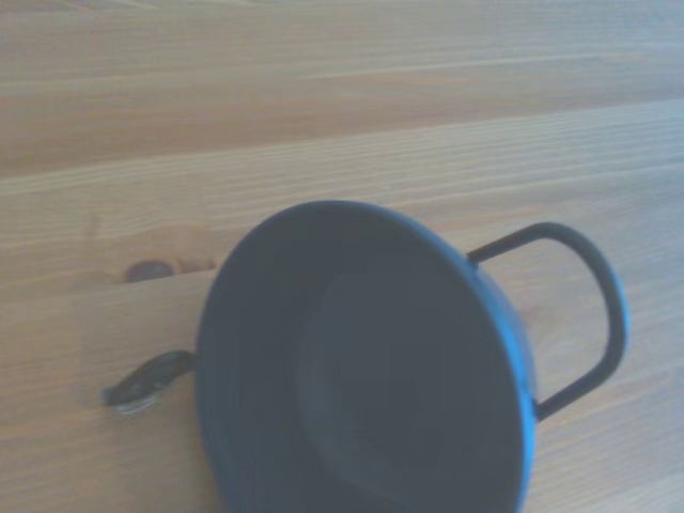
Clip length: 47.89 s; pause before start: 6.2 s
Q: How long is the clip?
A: 47.89 s
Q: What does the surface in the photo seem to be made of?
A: It seems to be made of light-coloured wood.
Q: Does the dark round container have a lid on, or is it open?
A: It is open, with no lid on it.
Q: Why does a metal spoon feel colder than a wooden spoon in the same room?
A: Metal conducts heat away from your hand faster than wood does.
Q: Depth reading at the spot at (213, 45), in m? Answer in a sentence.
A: The distance between the camera and the spot at (213, 45) comes out to 0.330 m.
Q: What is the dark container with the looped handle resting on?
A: It is resting on a wooden surface.
